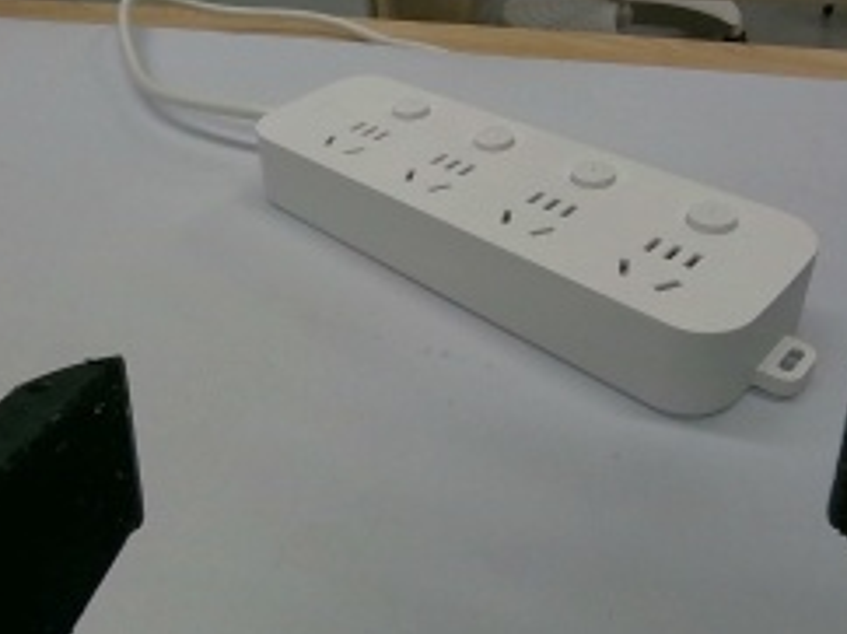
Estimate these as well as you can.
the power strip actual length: 19.7 cm
